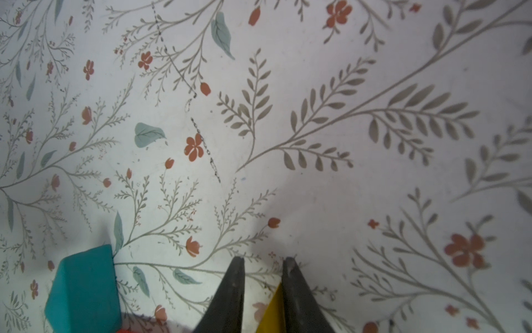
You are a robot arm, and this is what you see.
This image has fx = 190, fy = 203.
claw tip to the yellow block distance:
2.1 centimeters
